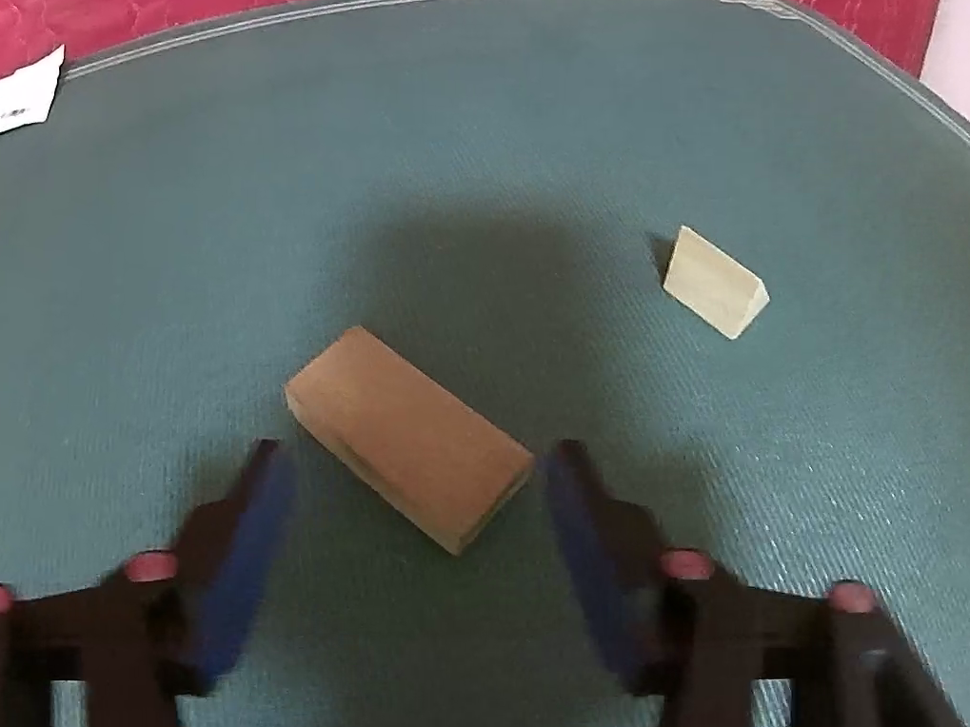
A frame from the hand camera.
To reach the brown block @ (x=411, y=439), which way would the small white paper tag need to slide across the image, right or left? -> Right
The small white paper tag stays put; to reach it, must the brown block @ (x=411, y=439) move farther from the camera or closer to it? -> Farther
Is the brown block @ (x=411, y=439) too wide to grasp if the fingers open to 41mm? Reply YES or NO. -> NO
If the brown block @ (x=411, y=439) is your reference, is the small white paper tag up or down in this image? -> Up
